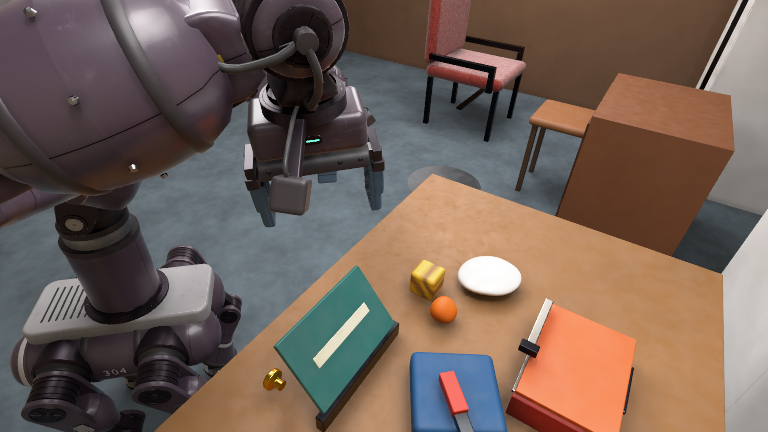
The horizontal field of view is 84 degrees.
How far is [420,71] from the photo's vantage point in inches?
175.92

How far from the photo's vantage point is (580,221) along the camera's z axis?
2237mm

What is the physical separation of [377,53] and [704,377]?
449.1 cm

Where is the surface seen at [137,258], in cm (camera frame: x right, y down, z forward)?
(-58.9, 10.2, 102.7)

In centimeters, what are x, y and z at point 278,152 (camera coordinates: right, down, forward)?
(-8.6, -5.2, 35.0)

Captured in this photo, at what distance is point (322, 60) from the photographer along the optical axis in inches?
11.58

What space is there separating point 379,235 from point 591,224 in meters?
1.539

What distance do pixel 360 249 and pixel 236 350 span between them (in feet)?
2.873

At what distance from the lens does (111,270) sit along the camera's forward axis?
98.4 centimetres

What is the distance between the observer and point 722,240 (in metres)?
2.396

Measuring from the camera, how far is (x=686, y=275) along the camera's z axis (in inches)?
41.04

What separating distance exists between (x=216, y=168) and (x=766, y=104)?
3.212 metres

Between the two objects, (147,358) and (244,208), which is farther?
(244,208)

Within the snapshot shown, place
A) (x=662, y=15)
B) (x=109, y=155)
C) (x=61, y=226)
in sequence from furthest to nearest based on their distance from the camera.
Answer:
(x=662, y=15), (x=61, y=226), (x=109, y=155)

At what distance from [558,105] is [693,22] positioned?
157.8cm

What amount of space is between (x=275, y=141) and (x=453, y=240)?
824 millimetres

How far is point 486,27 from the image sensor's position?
3973mm

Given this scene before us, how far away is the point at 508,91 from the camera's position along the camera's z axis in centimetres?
411.0

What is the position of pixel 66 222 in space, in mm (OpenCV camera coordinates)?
(-654, 13, 885)

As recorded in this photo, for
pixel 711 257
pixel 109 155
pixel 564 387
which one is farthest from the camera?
pixel 711 257

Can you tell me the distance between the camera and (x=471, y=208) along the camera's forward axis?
4.033 ft

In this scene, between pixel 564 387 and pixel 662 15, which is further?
pixel 662 15

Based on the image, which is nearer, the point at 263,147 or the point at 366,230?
the point at 263,147
